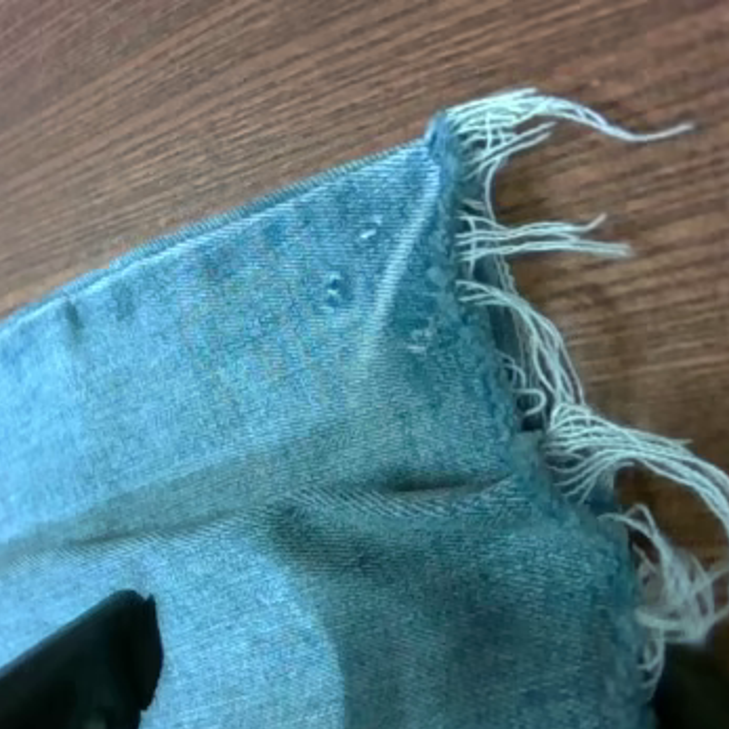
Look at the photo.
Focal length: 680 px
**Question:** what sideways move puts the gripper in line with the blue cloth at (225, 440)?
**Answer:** I need to move sideways to line up with the blue cloth at (225, 440), and the move is 2.8 centimeters to the left.

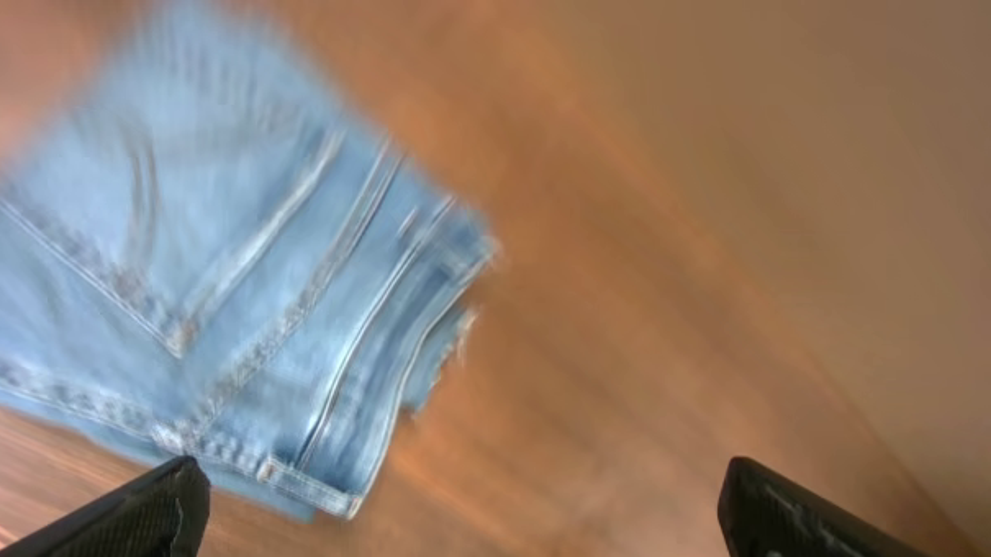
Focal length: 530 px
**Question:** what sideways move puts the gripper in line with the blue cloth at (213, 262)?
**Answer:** I need to move sideways to line up with the blue cloth at (213, 262), and the move is 14.1 centimeters to the left.

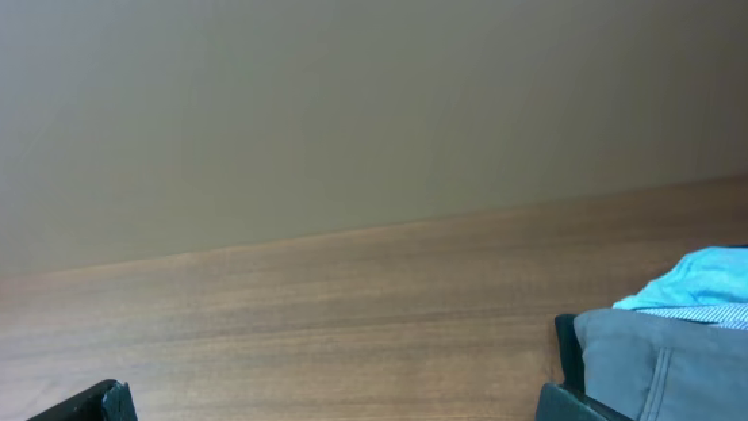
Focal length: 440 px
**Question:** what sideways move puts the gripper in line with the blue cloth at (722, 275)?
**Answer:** I need to move sideways to line up with the blue cloth at (722, 275), and the move is 30.8 centimeters to the right.

